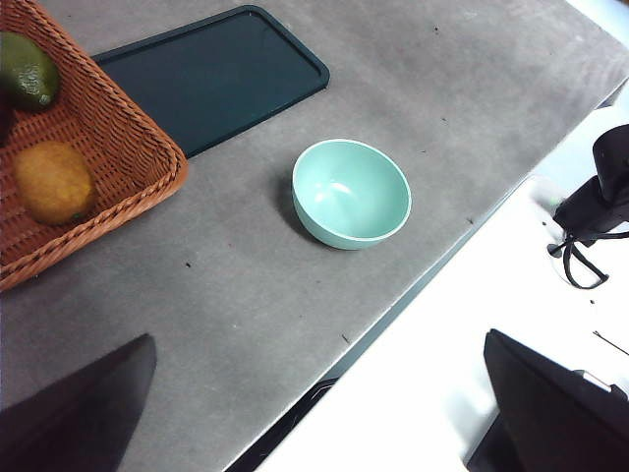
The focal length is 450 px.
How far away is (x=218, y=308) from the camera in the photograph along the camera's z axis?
39.3cm

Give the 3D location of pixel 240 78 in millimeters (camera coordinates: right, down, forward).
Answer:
(-98, -191, 538)

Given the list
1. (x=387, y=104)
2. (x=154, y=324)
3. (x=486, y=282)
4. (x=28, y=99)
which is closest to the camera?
(x=154, y=324)

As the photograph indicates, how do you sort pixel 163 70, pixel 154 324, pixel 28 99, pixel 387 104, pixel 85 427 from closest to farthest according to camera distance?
pixel 85 427
pixel 154 324
pixel 28 99
pixel 163 70
pixel 387 104

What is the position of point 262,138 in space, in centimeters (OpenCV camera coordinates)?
(-6.7, -11.2, 50.7)

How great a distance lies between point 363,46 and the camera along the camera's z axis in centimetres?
63.8

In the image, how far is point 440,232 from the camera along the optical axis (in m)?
0.504

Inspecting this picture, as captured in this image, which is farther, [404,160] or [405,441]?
[404,160]

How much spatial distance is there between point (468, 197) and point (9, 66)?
48.8 cm

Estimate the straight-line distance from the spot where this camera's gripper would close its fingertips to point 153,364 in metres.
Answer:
0.048

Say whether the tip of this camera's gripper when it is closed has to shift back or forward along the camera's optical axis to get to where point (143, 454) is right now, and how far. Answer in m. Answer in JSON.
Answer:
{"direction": "forward", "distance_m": 0.202}

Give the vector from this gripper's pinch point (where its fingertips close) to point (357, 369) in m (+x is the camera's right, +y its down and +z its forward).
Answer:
(0.031, 0.089, 0.275)

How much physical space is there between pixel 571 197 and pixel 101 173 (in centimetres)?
52.0

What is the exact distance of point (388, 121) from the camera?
1.887 feet

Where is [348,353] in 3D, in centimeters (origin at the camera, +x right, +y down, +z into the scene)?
(2.4, 10.7, 40.8)

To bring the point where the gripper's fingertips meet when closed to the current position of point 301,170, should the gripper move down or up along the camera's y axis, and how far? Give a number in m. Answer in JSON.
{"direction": "up", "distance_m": 0.095}

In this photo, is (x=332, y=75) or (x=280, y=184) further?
(x=332, y=75)

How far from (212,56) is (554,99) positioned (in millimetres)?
517

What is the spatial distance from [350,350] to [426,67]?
0.445m

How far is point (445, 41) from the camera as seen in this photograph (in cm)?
69.8

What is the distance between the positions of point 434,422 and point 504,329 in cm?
12.9

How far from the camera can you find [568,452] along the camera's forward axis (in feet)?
0.283

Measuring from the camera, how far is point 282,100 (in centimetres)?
53.7

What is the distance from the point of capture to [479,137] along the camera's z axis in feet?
1.983

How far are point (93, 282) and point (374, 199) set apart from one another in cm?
27.7

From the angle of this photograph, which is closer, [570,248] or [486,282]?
[486,282]

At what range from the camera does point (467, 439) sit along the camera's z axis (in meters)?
0.389
